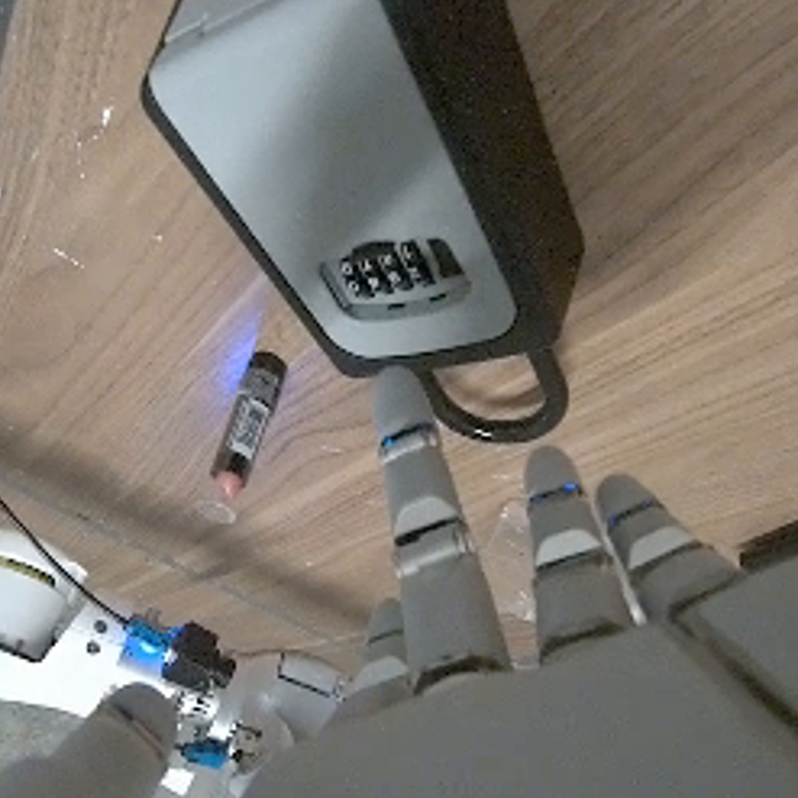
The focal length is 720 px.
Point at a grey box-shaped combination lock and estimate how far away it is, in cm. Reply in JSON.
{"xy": [340, 98], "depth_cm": 17.7}
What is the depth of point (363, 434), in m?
0.376
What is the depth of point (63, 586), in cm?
43.9
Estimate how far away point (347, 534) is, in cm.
48.9
